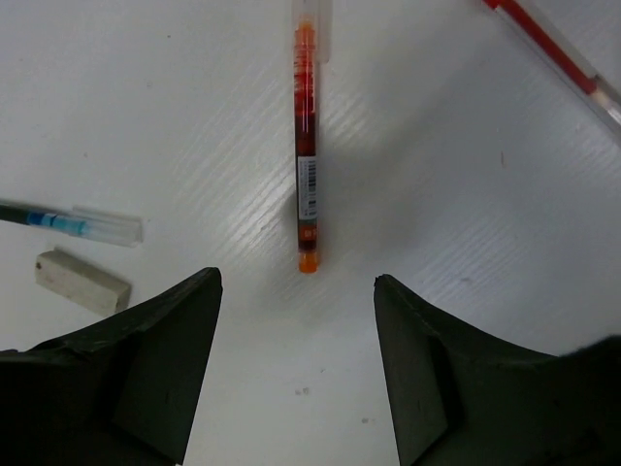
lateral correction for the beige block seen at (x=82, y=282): Left.
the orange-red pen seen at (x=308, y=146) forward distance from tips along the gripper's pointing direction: 2 inches.
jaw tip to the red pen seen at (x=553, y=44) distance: 5 inches.
